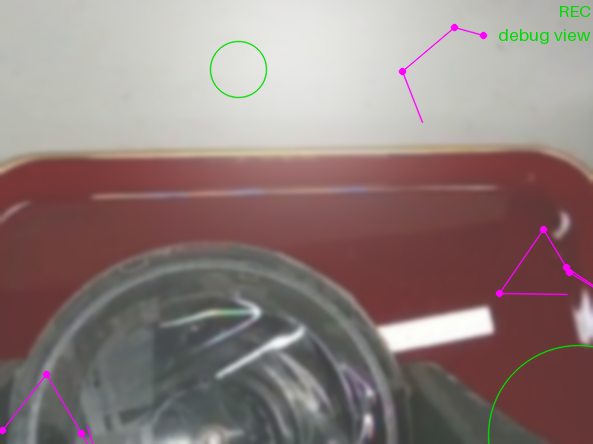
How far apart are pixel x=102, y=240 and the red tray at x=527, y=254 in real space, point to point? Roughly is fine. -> about 6 inches
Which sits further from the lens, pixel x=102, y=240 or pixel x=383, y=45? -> pixel x=383, y=45
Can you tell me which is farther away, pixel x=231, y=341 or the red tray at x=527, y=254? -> the red tray at x=527, y=254
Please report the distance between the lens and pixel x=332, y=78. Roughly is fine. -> about 14 inches
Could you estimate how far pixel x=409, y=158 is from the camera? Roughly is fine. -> about 13 inches
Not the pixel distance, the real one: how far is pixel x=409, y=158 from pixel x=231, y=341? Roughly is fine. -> about 8 inches
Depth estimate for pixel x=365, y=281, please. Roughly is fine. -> about 13 inches
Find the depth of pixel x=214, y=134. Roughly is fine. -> about 13 inches
